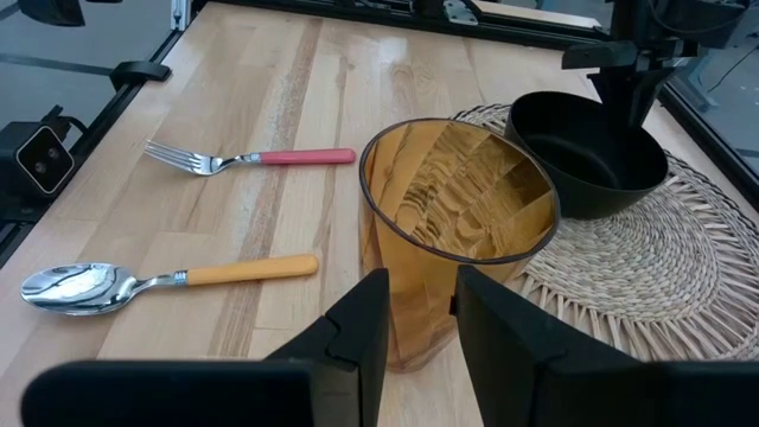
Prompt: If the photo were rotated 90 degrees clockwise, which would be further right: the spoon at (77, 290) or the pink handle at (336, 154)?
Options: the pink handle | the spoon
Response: the pink handle

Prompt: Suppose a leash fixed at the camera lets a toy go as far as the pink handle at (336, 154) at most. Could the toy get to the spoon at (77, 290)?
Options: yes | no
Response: yes

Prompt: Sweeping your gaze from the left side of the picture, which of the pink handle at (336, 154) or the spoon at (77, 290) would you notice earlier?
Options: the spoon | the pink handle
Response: the spoon

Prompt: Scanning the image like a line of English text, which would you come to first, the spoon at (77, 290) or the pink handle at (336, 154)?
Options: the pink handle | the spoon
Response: the spoon

